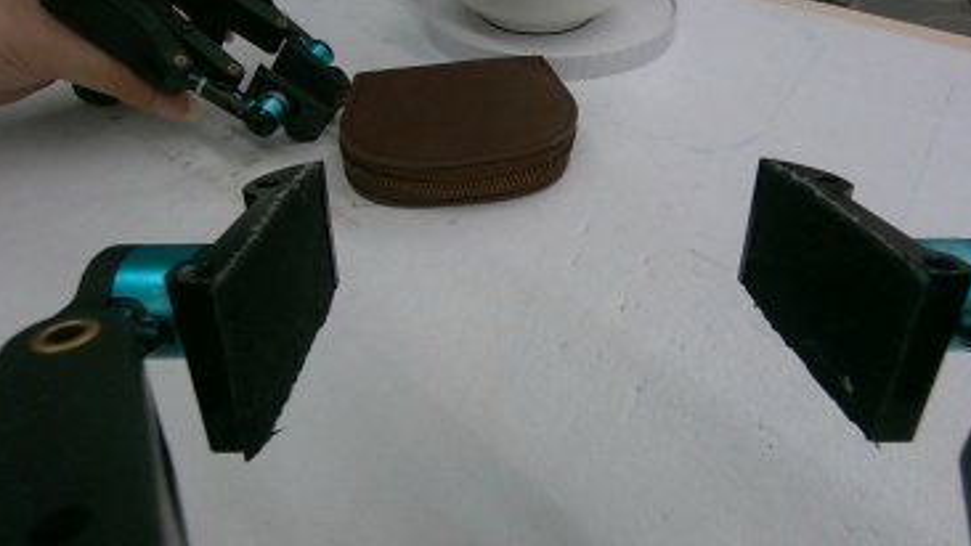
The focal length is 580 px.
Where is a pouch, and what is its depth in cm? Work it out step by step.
Position in the image: (457, 128)
Edge pixels: (340, 145), (575, 120)
Span in pixels = sqrt((575 - 340)**2 + (145 - 120)**2) = 236 px
Real span ~ 10.1 cm
Depth = focal length * real span / span in pixels = 580 * 10.1 / 236 = 24.8 cm
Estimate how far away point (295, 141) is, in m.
0.289
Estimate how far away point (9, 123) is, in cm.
30.8
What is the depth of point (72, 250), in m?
0.237
